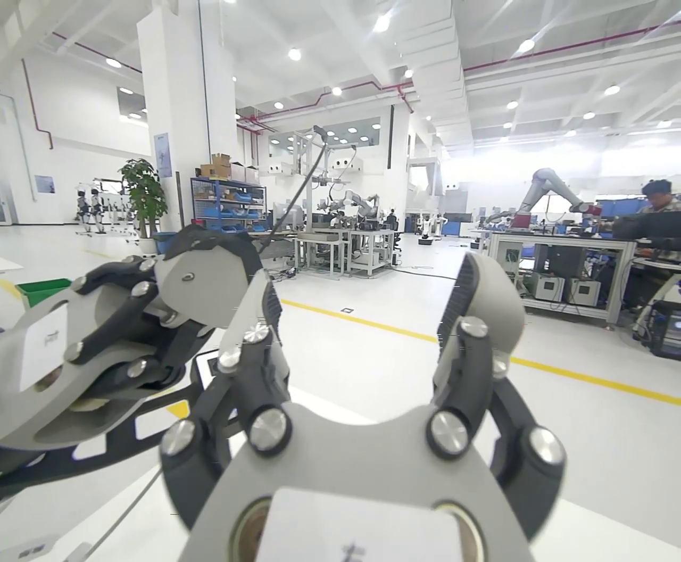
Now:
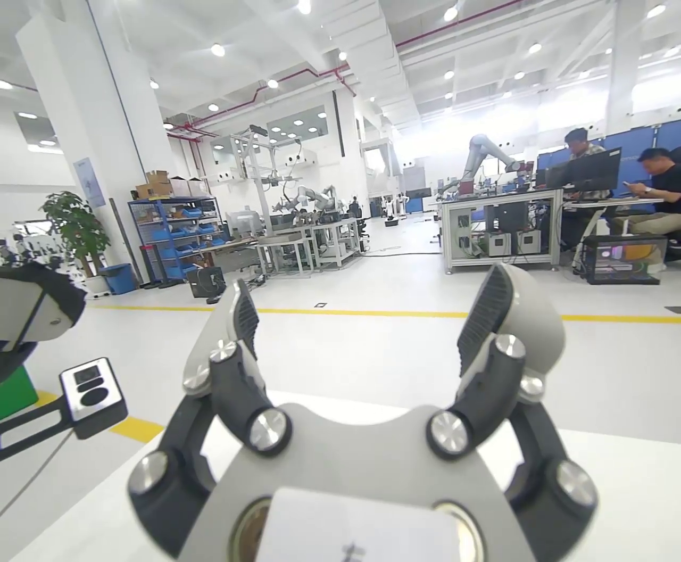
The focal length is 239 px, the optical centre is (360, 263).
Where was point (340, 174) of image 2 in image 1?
[382, 185]
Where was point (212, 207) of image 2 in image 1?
[260, 195]
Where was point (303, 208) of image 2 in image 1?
[342, 212]
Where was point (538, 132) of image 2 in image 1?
[600, 176]
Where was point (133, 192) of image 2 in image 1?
[197, 170]
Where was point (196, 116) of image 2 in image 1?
[262, 111]
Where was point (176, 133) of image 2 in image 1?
[241, 123]
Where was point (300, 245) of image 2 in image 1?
[335, 246]
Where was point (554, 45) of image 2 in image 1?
[634, 89]
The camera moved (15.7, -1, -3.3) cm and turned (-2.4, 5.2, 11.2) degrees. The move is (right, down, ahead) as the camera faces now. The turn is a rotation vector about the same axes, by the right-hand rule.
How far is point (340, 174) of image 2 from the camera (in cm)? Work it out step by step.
Match in image 1: (382, 185)
Lens distortion: small
Corrected for the turn = (382, 185) rotated by (2.4, -5.2, -11.2) degrees = (344, 173)
Shift in x = 344 - 340 = 4 px, too small to triangulate
Depth by eye ≈ 663.7 cm
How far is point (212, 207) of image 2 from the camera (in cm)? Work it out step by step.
Match in image 1: (260, 195)
Lens distortion: small
Corrected for the turn = (260, 195) rotated by (2.4, -5.2, -11.2) degrees = (219, 205)
Shift in x = 219 - 212 = 7 px, too small to triangulate
Depth by eye ≈ 453.0 cm
